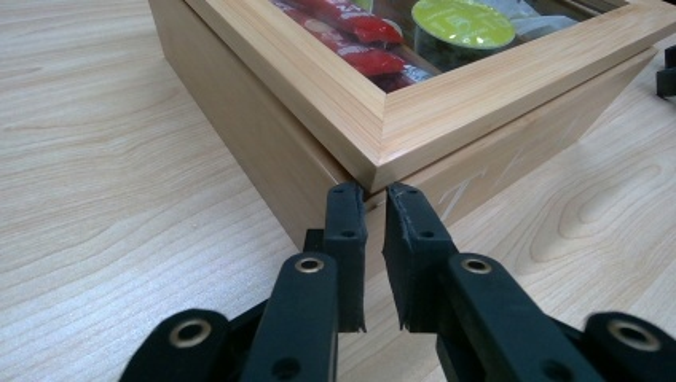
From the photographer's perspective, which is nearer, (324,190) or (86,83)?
(324,190)

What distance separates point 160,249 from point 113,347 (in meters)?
0.05

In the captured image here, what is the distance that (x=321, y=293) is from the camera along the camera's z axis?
0.06 m

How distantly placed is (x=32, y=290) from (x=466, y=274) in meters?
0.18

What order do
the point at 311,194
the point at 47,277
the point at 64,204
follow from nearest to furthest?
the point at 311,194 → the point at 47,277 → the point at 64,204

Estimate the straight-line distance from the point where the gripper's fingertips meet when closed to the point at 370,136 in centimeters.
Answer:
3.1

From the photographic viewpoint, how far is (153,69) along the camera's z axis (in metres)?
0.25

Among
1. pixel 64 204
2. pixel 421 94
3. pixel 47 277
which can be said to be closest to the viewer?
pixel 421 94

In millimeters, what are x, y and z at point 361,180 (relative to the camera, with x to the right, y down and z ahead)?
(6, -3, 96)

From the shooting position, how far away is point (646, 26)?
0.18 metres

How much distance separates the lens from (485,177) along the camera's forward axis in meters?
0.17

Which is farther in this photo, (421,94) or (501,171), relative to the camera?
(501,171)

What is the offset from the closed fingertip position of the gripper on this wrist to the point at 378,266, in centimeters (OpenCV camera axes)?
(1.0, 2.9, 5.4)

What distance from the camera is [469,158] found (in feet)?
0.41

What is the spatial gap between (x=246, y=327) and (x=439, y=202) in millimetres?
108

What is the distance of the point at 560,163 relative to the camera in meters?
0.25

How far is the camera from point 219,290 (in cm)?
16.1

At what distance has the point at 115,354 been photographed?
0.14 meters

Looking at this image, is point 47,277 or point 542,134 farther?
point 542,134

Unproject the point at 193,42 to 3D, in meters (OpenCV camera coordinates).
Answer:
(-0.078, -0.080, 0.185)

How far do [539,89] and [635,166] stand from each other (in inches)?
7.76

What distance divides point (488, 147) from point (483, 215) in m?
0.09

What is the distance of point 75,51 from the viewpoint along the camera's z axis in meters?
0.25

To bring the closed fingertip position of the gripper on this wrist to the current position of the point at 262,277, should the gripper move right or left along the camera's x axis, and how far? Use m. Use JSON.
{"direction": "left", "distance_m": 0.046}

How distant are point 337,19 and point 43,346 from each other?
191 mm

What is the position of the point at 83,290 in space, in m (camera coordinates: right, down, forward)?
(-0.113, 0.044, 0.153)

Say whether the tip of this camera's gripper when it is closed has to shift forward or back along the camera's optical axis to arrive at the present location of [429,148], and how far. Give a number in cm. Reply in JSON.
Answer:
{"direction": "back", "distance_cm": 1.7}
